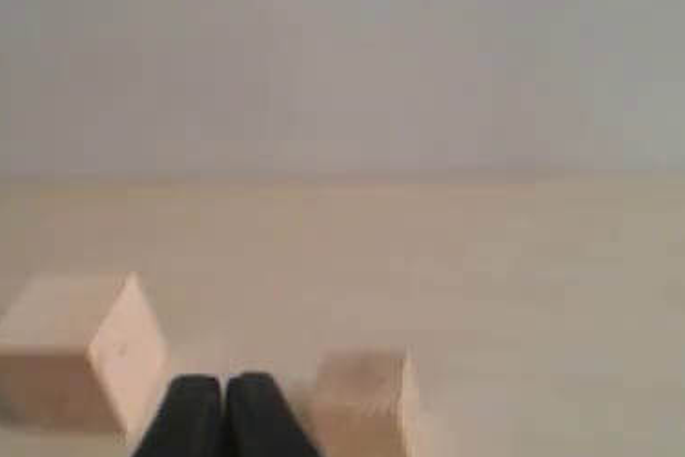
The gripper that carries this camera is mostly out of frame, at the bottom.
Q1. left or right to line up w/ the tan wooden cube at (75, 355)?
A1. left

Q2. From the fingertips, how far forward (along the gripper axis) is the tan wooden cube at (75, 355)? Report lengths in cm. Digits only.
A2. 37.1

